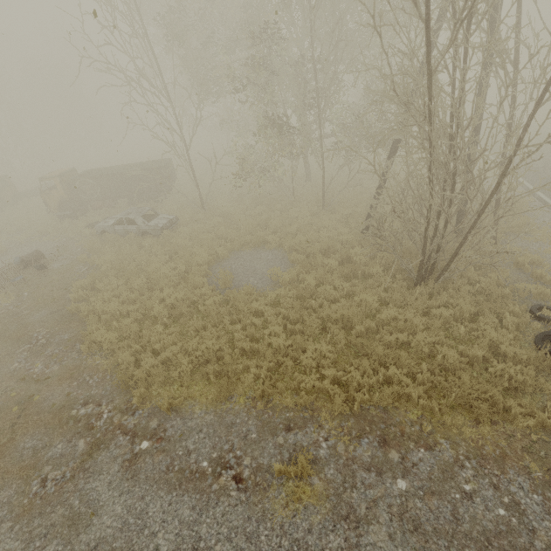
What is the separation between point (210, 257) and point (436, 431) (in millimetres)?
9252

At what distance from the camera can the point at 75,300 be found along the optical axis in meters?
10.5

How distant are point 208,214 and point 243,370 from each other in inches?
438

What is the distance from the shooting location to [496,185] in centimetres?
668

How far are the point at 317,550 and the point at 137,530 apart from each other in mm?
2970

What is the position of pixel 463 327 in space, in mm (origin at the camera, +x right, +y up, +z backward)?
(4690, -1308, -6982)

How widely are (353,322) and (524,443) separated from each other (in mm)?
3997

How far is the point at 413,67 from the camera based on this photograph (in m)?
5.62

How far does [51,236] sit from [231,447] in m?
17.5

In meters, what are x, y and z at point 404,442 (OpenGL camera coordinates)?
(2.47, -3.19, -5.33)

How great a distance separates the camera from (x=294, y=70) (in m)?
13.0

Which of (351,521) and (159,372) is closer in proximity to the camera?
(351,521)

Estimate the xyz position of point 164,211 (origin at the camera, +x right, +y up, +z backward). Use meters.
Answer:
(-6.86, 3.95, -17.30)

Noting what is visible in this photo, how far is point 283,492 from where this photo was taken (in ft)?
16.0

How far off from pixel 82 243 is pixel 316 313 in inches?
549

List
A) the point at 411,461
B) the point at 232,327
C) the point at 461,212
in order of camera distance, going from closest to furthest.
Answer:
1. the point at 411,461
2. the point at 232,327
3. the point at 461,212

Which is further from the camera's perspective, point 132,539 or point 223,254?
point 223,254

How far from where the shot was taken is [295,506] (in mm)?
4682

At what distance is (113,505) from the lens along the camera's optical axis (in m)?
4.98

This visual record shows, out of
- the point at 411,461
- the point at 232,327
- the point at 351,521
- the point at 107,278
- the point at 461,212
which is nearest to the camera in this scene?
the point at 351,521

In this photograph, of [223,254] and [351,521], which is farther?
[223,254]

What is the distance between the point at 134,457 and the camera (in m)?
5.63
